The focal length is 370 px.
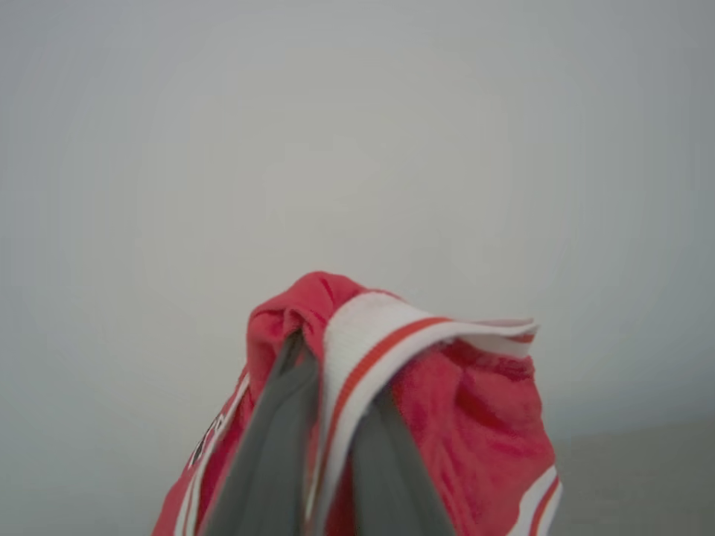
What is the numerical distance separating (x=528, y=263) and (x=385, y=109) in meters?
0.28

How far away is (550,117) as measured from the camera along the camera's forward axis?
43.8 centimetres

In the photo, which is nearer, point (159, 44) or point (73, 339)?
point (159, 44)

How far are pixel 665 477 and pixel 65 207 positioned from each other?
0.80 meters

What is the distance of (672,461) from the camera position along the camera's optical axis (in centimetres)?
45.8

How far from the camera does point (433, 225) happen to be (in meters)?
0.49

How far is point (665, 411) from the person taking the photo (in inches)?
25.07

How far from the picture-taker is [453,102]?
430 mm

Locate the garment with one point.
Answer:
(481,418)

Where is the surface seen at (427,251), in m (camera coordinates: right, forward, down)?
(0.094, 0.503, -0.023)

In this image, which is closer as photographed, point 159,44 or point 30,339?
point 159,44

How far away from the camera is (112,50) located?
1.185ft

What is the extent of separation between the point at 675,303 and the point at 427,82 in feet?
1.56

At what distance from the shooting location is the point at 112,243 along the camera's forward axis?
458 mm

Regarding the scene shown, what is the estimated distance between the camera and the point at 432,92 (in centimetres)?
42.6

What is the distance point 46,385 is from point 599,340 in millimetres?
797

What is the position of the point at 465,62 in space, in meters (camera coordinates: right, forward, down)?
(0.123, 0.416, -0.236)
